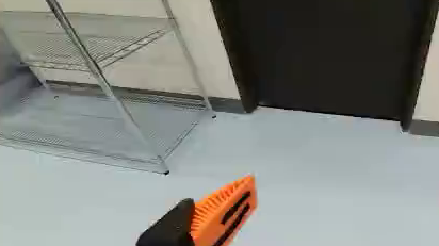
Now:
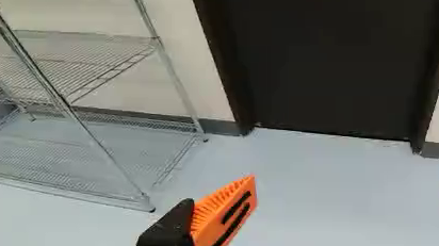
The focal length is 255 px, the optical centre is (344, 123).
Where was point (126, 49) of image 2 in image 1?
[146, 27]
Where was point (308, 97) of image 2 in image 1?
[307, 77]
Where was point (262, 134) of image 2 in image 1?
[265, 113]
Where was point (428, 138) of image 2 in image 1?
[415, 117]
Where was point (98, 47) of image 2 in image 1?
[121, 27]
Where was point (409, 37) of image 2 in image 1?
[397, 21]
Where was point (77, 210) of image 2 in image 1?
[98, 170]
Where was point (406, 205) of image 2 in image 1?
[391, 173]
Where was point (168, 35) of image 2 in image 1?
[183, 16]
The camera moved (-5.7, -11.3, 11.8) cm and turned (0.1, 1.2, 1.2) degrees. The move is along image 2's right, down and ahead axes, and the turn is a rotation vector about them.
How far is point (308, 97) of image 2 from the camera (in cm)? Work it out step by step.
In image 1: (307, 77)
Lens distortion: small
With the camera's turn undone = (307, 77) rotated by (-0.1, -1.2, -1.2) degrees = (301, 78)
Parallax in y = 78 - 97 = -19 px
Pixels from centre = 78 - 123 = -45 px
Depth = (focal length * move down - pixels from centre * move ahead) / parallax = (255 * (-11.3) - (-45) * 11.8) / (-19) = (-2881.5 - (-531)) / (-19) = -2350.5 / (-19) = 123.7 cm
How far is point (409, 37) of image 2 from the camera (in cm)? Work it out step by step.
In image 1: (397, 21)
Lens distortion: small
With the camera's turn undone = (397, 21) rotated by (-0.1, -1.2, -1.2) degrees = (389, 21)
Parallax in x = 389 - 409 = -20 px
Pixels from centre = 389 - 344 = 45 px
Depth = (focal length * move right - pixels from centre * move ahead) / parallax = (255 * (-5.7) - 45 * 11.8) / (-20) = (-1453.5 - 531) / (-20) = -1984.5 / (-20) = 99.2 cm
